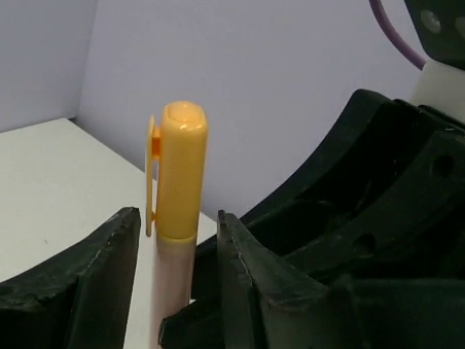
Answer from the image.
Sighting down the gripper, is the highlighter at pixel (175, 143) within 2.1 cm of that line?
no
